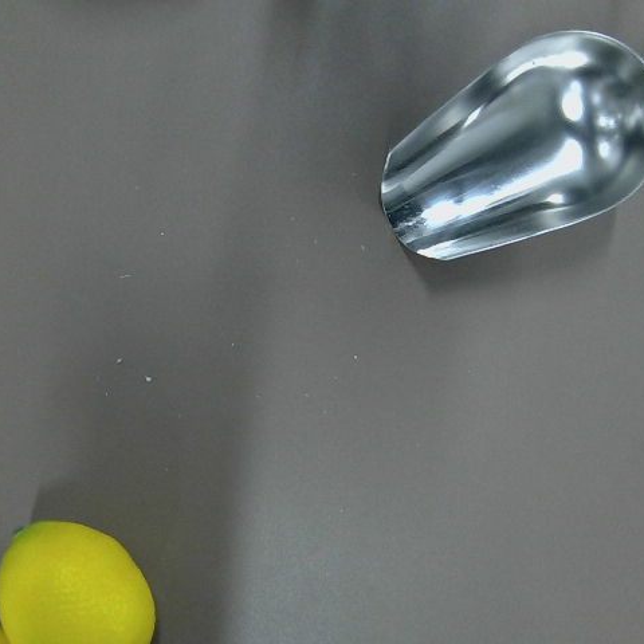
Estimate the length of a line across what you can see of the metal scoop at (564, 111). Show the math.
True size: about 9.8 cm
Edge pixels: (530, 42), (611, 205)
Apparent size = sqrt((611 - 530)^2 + (205 - 42)^2) = 182 px
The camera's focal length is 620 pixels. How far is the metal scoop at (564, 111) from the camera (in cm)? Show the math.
Distance = focal length * true size / apparent size = 620 * 9.8 / 182 = 33.4 cm
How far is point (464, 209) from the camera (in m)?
0.34
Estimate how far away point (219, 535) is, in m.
0.35
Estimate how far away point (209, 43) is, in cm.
36.2
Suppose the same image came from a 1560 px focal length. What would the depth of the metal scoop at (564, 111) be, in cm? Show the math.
Distance = focal length * true size / apparent size = 1560 * 9.8 / 182 = 84.0 cm
